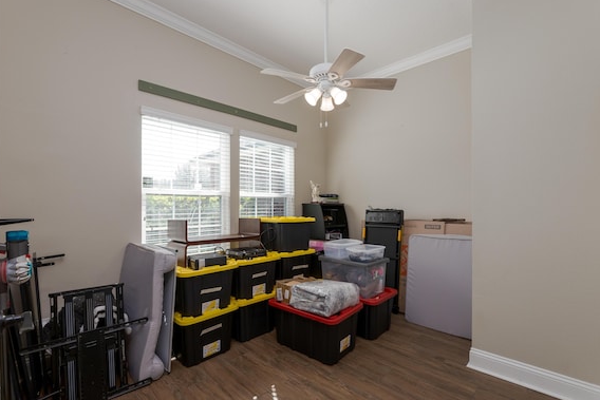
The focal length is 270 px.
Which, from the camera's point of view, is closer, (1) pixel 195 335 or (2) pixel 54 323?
(2) pixel 54 323

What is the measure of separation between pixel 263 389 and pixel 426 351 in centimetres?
147

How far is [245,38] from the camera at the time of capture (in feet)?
10.5

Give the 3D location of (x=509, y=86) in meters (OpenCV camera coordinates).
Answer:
(1.62, -0.88, 2.09)

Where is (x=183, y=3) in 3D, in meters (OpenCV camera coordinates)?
(-1.11, -1.87, 2.67)

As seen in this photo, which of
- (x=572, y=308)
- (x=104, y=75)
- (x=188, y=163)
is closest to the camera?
(x=572, y=308)

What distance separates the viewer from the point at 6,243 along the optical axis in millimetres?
1736

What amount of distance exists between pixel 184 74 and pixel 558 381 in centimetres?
412

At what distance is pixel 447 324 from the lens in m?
2.80

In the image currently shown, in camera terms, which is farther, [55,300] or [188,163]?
[188,163]

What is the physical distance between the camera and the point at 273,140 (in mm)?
3810

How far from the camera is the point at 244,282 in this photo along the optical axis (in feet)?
8.83

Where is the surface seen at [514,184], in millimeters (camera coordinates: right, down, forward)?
(1630, -118, 2044)

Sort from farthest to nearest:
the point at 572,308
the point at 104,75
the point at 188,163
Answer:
the point at 188,163 > the point at 104,75 > the point at 572,308

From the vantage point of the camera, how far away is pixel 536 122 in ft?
6.46

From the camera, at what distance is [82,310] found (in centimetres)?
196

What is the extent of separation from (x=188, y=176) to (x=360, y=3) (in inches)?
96.8

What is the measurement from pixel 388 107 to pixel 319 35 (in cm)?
136

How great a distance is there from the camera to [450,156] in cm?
329

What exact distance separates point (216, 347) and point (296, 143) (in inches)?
112

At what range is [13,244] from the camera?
5.69ft

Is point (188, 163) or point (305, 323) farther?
point (188, 163)

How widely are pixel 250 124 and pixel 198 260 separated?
1927 millimetres
